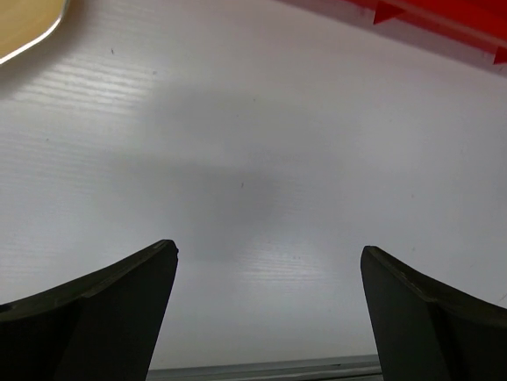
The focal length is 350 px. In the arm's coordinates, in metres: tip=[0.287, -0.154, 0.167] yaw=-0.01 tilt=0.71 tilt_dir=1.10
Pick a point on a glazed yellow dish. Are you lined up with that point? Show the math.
Glazed yellow dish: at (28, 18)
Spot straight below the gripper: (209, 185)
Error right in the picture ≈ -0.111 m
Error up in the picture ≈ 0.117 m
Picture right, in the arm's axes = (cos(yaw), sin(yaw)) = (cos(-0.01), sin(-0.01)) = (1.000, -0.010)
Picture up, in the arm's axes = (-sin(yaw), cos(yaw)) = (0.010, 1.000)
Move = error right × picture right + error up × picture up = -0.111 × (1.000, -0.010) + 0.117 × (0.010, 1.000) = (-0.110, 0.118) m
Target = tip + move = (0.287, -0.154) + (-0.110, 0.118) = (0.177, -0.036) m
Distance to move = √((-0.110)² + 0.118²) = 0.161 m
Lined up (within 0.02 m)? 0.161 ≥ 0.02, so no
